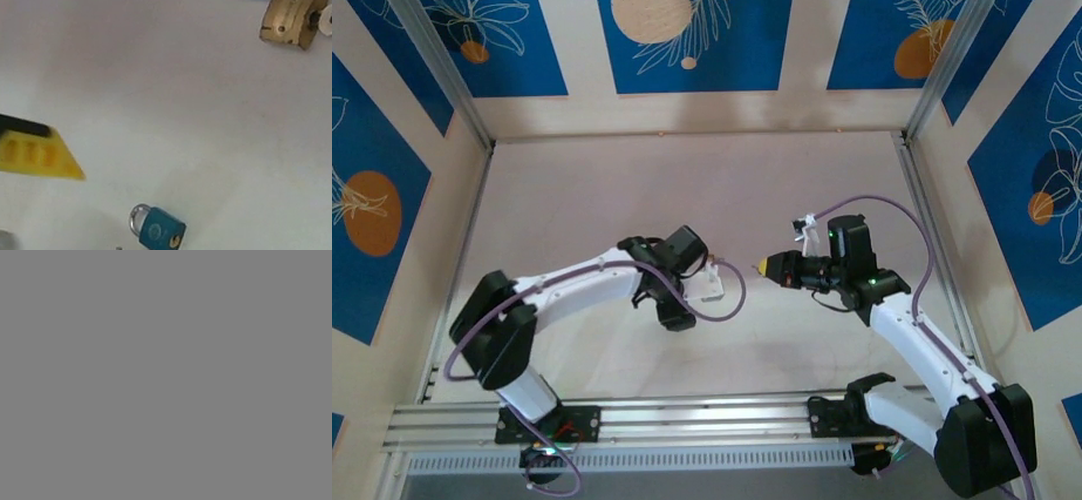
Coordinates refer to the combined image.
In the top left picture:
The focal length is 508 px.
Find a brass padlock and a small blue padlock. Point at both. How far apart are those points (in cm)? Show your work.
Brass padlock: at (292, 17), depth: about 25.6 cm
Small blue padlock: at (157, 231), depth: about 30.2 cm
Offset across the image: about 13.4 cm
Depth offset = 30.2 - 25.6 = 4.6 cm
Straight-line distance = sqrt(offset across the image^2 + depth offset^2) = sqrt(13.4^2 + 4.6^2) = 14.2 cm
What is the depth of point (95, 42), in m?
0.403
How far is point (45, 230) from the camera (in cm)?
40.9
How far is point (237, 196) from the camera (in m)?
0.277
